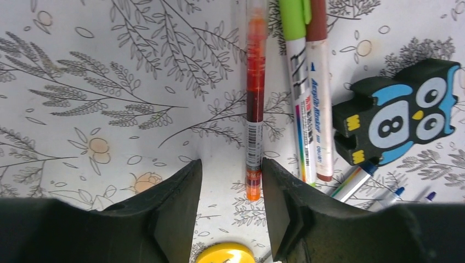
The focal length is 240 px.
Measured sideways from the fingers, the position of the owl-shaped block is 9.5 centimetres to the right.
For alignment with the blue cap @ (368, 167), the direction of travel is right.
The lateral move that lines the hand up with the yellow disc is 0.4 centimetres to the left.
